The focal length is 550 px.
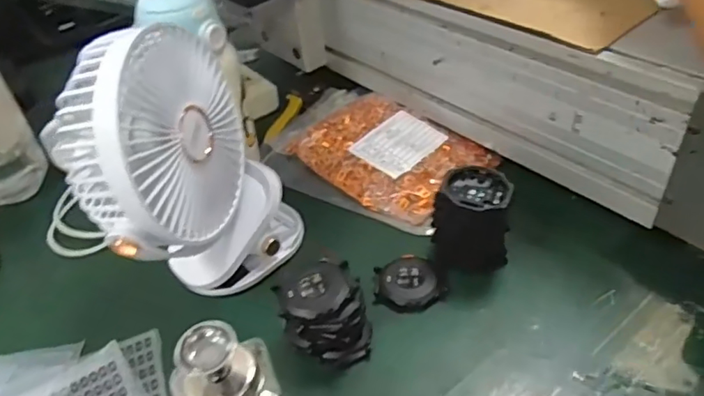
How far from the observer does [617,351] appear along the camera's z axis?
369 millimetres

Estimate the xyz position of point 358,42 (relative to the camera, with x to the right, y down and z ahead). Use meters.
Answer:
(0.007, -0.167, 0.589)

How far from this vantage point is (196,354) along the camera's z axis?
26.2cm

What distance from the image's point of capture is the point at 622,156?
15.81 inches

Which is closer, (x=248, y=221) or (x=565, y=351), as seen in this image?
(x=565, y=351)

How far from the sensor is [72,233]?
19.78 inches

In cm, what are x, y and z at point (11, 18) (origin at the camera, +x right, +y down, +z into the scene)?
(-49.6, -26.2, 80.2)

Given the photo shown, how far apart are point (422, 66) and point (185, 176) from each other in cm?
26.7

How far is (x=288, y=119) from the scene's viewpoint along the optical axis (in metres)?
0.61

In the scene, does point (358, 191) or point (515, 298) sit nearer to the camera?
point (515, 298)

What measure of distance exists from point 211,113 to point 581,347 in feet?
1.00

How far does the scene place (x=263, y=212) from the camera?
1.430 feet

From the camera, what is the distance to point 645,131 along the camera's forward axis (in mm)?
378

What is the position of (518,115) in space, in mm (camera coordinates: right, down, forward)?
(141, -70, 466)

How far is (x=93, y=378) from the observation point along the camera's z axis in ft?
1.25

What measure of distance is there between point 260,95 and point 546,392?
43.2 cm

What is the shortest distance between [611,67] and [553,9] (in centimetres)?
8.2

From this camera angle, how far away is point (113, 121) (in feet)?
1.00

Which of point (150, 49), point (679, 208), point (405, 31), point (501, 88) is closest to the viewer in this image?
point (150, 49)

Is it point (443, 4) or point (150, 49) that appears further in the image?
point (443, 4)

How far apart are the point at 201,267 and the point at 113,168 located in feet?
0.46

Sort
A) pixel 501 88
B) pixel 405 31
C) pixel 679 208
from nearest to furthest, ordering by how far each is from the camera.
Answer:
pixel 679 208 → pixel 501 88 → pixel 405 31

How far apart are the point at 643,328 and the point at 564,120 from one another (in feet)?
0.53
